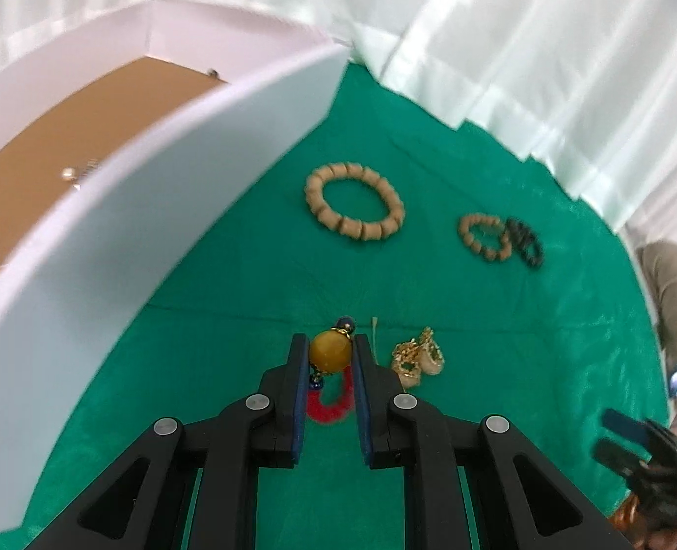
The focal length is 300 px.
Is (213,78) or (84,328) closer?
(84,328)

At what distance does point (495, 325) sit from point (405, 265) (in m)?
0.10

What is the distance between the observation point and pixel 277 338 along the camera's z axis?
18.5 centimetres

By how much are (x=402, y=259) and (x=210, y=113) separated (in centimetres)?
18.3

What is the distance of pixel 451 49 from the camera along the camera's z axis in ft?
1.12

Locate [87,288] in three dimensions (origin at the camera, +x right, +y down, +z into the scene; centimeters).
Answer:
(-11.2, 0.7, 10.0)

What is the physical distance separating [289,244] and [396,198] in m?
0.11

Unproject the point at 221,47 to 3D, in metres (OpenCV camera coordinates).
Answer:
(-0.137, -0.270, 0.265)

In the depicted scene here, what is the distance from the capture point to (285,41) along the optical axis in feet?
0.79

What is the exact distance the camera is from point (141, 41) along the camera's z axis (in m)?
0.26

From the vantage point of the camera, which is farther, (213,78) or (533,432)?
(213,78)

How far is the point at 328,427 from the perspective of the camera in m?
0.17

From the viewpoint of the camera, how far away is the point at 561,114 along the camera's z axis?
0.38 m

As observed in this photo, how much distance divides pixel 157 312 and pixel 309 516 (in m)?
0.16

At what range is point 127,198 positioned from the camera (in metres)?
0.10

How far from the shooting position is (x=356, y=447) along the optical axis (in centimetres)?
16.5

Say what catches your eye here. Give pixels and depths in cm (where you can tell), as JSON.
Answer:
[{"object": "tan bead bracelet", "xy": [354, 207]}, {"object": "white box", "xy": [134, 197], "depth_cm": 10.6}, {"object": "red bead bracelet", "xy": [328, 411]}]

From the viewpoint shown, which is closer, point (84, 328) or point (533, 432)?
point (84, 328)
